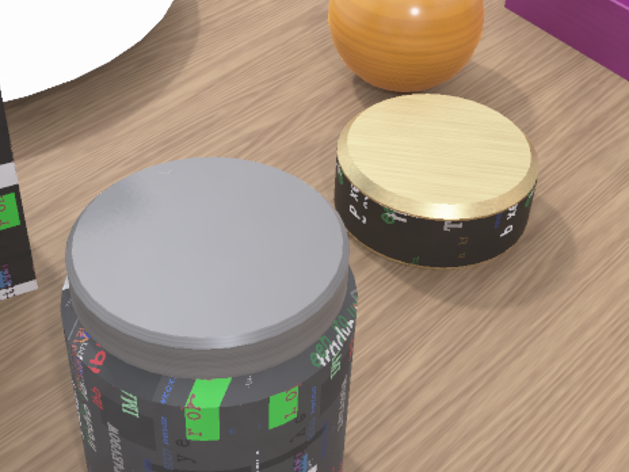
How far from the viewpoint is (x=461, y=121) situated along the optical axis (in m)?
0.452

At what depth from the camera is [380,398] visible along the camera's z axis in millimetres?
380

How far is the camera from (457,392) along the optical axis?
38.4cm

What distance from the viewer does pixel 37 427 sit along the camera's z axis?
0.365 m

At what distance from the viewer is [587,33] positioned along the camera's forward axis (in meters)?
0.556

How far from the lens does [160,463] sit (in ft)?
0.919

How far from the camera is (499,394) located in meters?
0.384

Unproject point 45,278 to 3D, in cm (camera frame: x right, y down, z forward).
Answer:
(-10.7, 1.7, 42.0)

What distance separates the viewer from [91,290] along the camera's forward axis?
26.3 cm

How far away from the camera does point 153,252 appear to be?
275mm

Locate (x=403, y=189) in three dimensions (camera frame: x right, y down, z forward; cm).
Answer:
(3.5, -1.9, 41.5)
